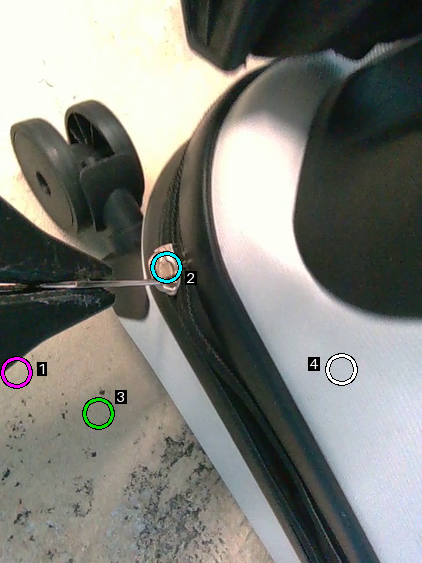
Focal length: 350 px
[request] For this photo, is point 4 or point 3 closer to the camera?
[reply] point 4
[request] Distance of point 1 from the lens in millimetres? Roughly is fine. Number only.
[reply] 187
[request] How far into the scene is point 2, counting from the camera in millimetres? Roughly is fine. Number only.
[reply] 120
